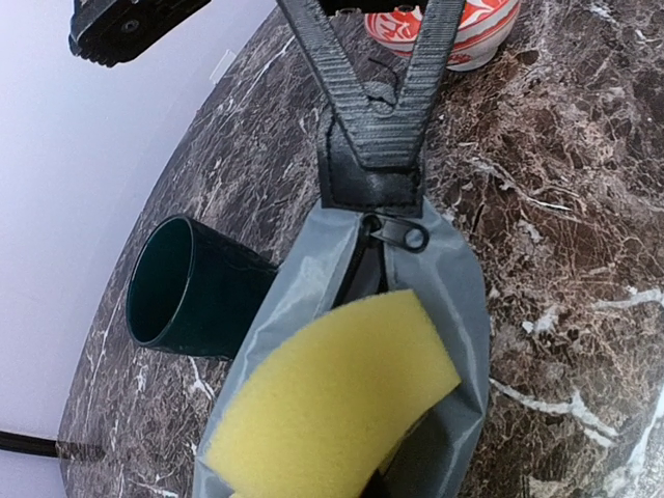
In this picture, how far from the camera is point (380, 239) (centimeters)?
9.8 centimeters.
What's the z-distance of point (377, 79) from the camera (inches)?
10.8 inches.
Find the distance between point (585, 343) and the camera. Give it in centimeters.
12.7 centimeters.
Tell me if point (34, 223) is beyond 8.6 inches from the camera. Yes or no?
Yes.
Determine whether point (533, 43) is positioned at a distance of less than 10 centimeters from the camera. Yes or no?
No.
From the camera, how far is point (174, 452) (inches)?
3.2 inches.
